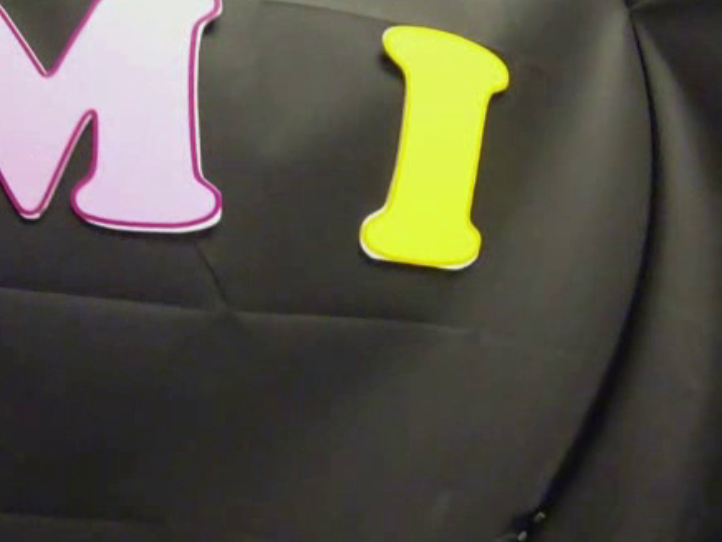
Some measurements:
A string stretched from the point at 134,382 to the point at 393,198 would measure 360 mm.
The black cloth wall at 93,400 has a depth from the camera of 516 mm.
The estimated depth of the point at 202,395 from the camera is 554 mm.
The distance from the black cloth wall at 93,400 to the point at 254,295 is 220 mm.
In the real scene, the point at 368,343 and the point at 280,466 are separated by 194 mm, point to point.
